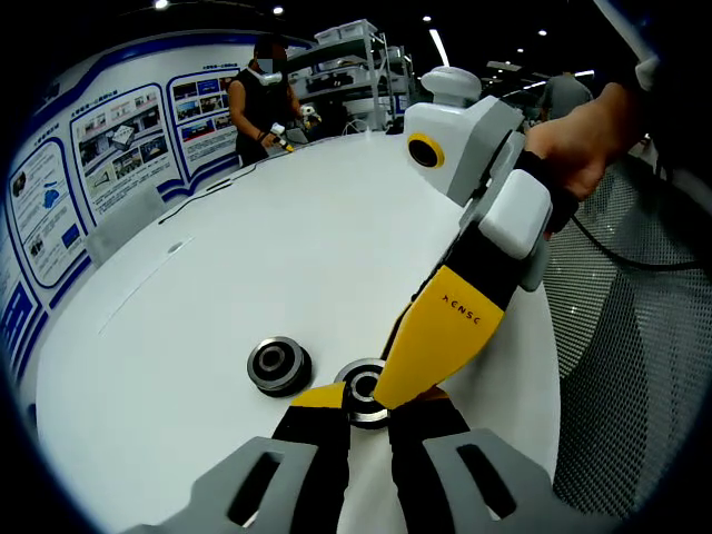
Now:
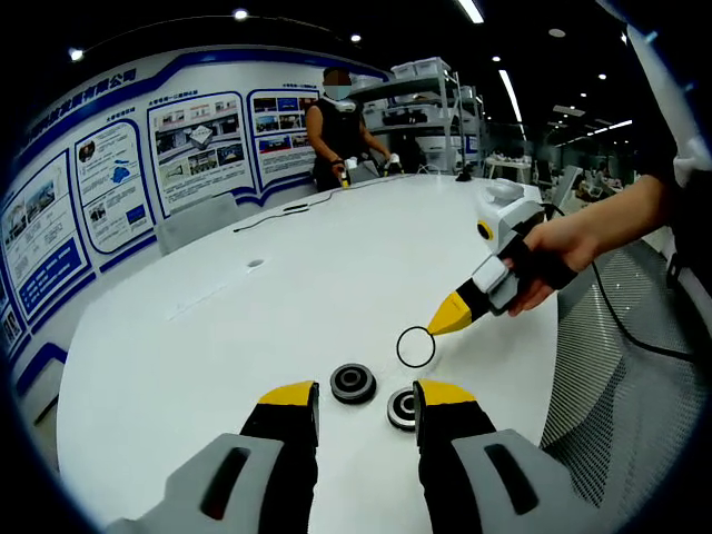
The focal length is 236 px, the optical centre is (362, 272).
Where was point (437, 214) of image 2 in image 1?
[368, 162]
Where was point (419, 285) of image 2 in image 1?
[354, 228]
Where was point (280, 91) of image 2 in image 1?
[200, 75]
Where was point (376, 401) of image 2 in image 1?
[316, 388]
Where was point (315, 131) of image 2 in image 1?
[238, 108]
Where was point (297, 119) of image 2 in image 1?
[219, 100]
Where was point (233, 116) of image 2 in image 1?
[153, 108]
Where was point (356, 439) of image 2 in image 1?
hidden
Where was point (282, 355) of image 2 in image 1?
[197, 344]
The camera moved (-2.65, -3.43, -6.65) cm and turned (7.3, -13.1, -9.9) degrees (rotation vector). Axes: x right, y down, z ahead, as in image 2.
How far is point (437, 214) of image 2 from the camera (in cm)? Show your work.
Match in image 1: (368, 162)
Lens distortion: too large to triangulate
Depth by eye ≈ 71.3 cm
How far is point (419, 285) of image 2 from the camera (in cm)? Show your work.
Match in image 1: (354, 228)
Lens distortion: small
With the camera's turn undone = (354, 228) rotated by (-7.3, 13.1, 9.9) degrees = (413, 262)
Shift in y = 262 − 285 = -23 px
Pixels from centre = 262 − 272 = -10 px
Depth = (focal length × move down − pixels from centre × move ahead) / shift = (236 × (-3.43) − (-10) × (-6.65)) / (-23) = (-809.48 − 66.5) / (-23) = -875.98 / (-23) = 38.1 cm
